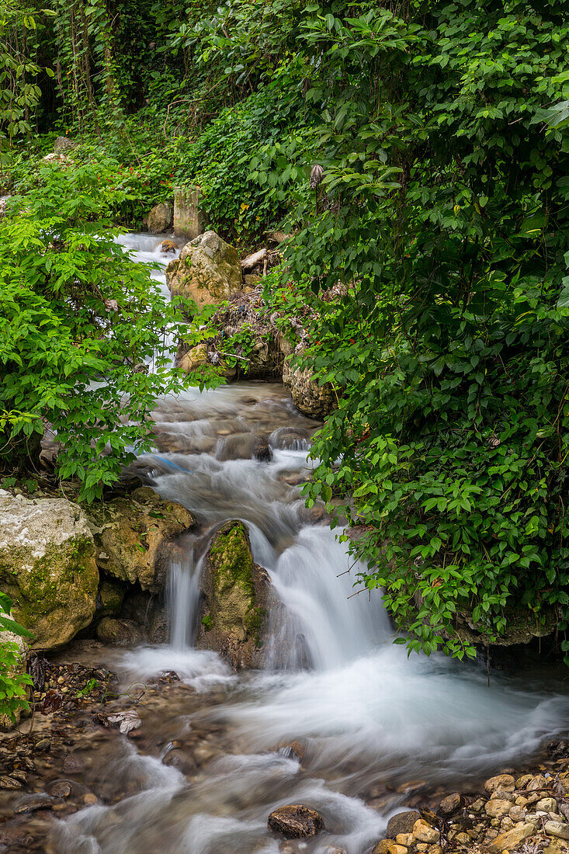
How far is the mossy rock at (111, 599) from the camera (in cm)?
532.8
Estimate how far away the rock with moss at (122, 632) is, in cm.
526.2
